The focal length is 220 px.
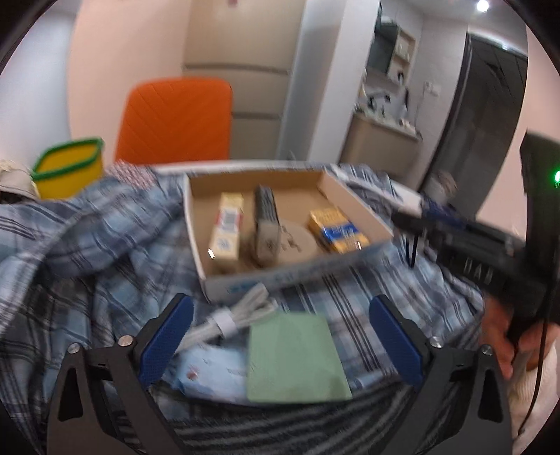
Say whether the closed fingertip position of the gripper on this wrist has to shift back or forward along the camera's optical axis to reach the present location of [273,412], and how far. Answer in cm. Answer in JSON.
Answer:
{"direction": "back", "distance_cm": 2.8}

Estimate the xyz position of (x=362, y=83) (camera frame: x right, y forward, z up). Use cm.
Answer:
(51.7, 102.0, 93.3)

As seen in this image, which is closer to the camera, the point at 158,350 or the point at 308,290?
the point at 158,350

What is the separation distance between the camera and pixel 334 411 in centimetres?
10.2

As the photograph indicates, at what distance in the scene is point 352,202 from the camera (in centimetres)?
31.6

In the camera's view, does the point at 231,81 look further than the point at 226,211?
Yes

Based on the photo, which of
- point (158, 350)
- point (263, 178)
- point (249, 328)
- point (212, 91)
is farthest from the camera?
point (212, 91)

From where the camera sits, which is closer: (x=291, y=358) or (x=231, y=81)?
(x=291, y=358)

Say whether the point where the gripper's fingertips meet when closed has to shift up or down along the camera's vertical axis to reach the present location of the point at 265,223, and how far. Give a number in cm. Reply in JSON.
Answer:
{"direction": "up", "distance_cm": 4.4}

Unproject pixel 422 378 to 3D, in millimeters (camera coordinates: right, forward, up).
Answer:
(51, 50, -51)

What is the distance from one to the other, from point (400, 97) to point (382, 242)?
85.01 inches

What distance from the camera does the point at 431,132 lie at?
1.422 m

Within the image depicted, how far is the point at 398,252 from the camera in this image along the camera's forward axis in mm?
291

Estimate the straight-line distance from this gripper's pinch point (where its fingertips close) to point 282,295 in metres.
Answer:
0.084

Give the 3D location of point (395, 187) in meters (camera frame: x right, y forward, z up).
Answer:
(0.311, 0.506, 0.123)

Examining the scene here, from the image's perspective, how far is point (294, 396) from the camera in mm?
103

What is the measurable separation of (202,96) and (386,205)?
515 millimetres

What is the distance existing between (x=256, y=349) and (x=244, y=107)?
100.4 centimetres

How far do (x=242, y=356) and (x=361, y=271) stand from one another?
0.577 ft

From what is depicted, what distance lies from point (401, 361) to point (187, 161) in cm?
61.4

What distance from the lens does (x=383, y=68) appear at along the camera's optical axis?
4.134ft

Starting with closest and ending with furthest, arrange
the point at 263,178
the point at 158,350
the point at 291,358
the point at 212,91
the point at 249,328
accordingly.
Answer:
the point at 158,350, the point at 291,358, the point at 249,328, the point at 263,178, the point at 212,91

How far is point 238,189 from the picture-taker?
0.322 m

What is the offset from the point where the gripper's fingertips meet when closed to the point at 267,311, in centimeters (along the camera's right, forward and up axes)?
(-0.9, 4.1, -3.0)

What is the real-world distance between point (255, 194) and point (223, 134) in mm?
377

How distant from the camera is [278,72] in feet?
2.620

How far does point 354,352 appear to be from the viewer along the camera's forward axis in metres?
0.172
